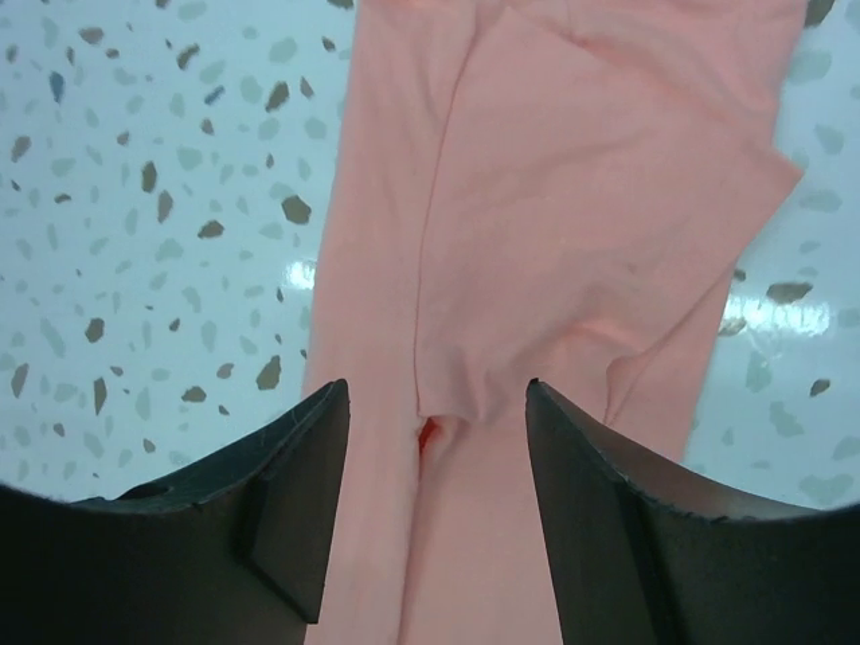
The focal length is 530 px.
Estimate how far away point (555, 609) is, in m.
0.29
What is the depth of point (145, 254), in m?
0.35
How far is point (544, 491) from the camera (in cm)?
12.5
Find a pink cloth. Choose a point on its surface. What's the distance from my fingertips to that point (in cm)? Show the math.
Where the fingertips would meet: pixel (435, 394), depth: about 14.9 cm
Pink cloth: pixel (559, 174), depth: about 27.9 cm
Forward = object depth - fingertip depth = 27.9 - 14.9 = 13.0 cm
Right of the fingertips: about 6.4 cm
Down from the fingertips: about -10.1 cm
Total distance = sqrt(forward^2 + right^2 + down^2) = sqrt(13.0^2 + 6.4^2 + (-10.1)^2) = 17.7 cm
